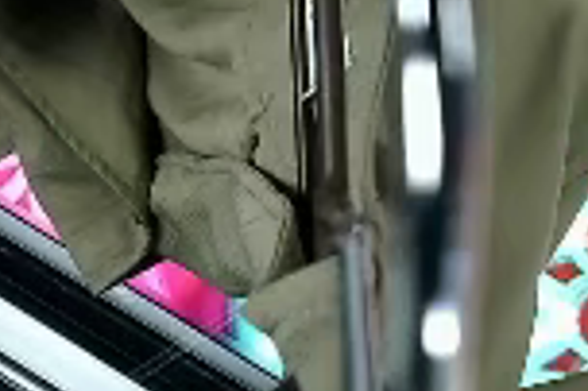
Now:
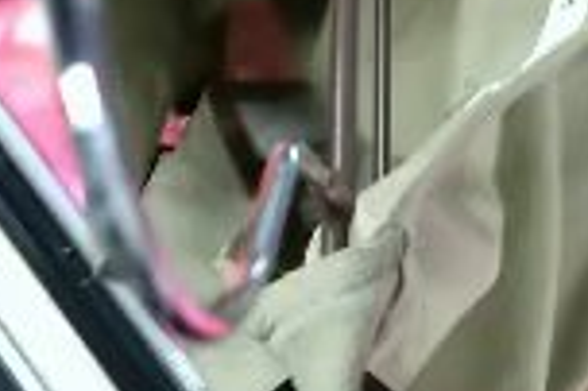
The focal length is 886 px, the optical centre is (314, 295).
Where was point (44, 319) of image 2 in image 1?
out of view
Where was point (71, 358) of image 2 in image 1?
[4, 323]
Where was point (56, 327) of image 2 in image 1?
out of view
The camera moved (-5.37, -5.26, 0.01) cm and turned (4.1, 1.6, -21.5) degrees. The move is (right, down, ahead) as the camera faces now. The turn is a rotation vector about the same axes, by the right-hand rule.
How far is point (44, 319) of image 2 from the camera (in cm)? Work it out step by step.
In image 1: out of view, so can't triangulate
Depth by eye ≈ 49.9 cm
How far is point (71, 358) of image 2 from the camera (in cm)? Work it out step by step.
In image 1: (4, 323)
Lens distortion: small
Corrected for the turn = (4, 323) rotated by (-4.1, -1.6, 21.5) degrees = (-24, 264)
Disparity in x = -24 - 71 = -95 px
Pixels from centre = -24 - 314 = -338 px
Depth = (focal length · move right - pixels from centre · move ahead) / disparity = (886 · (-5.37) - (-338) · 0.01) / (-95) = (-4757.82 - (-3.38)) / (-95) = -4754.44 / (-95) = 50.0 cm
